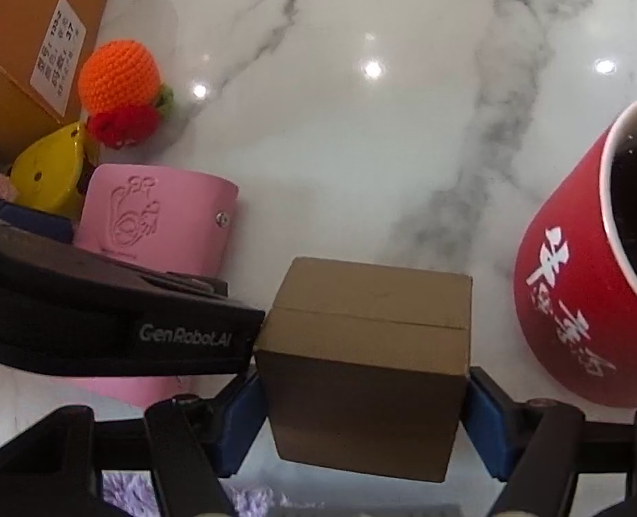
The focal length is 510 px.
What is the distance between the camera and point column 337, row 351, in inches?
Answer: 4.4 inches.
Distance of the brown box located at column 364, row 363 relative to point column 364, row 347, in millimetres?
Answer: 5 millimetres.
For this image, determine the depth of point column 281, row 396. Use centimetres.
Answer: 12.2 centimetres.
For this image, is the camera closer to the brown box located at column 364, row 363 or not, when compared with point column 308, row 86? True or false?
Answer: True.
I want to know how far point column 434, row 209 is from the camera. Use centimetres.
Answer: 21.6 centimetres.
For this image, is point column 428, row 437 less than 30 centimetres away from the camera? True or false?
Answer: True.
